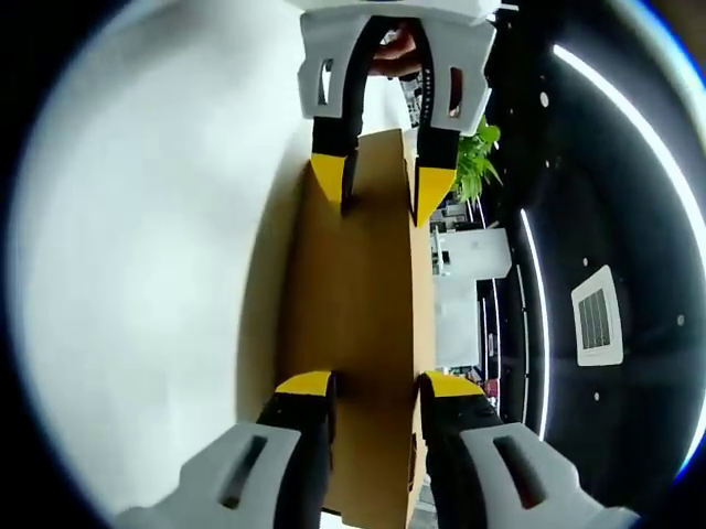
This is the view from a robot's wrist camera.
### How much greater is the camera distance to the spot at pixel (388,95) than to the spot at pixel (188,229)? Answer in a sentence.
Depth-wise, the spot at pixel (388,95) exceeds the spot at pixel (188,229) by 24.1 inches.

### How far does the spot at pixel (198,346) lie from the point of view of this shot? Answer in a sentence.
From where the picture was taken, the spot at pixel (198,346) is about 3.5 inches away.

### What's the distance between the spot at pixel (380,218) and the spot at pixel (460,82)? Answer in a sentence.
distance from the spot at pixel (380,218) to the spot at pixel (460,82) is roughly 3.9 inches

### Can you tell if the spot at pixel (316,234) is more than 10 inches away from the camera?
no

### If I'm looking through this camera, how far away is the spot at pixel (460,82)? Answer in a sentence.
From the viewpoint of this photo, the spot at pixel (460,82) is 3.2 inches away.

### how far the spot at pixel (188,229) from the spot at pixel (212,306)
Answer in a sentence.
The Euclidean distance from the spot at pixel (188,229) to the spot at pixel (212,306) measures 1.7 inches.

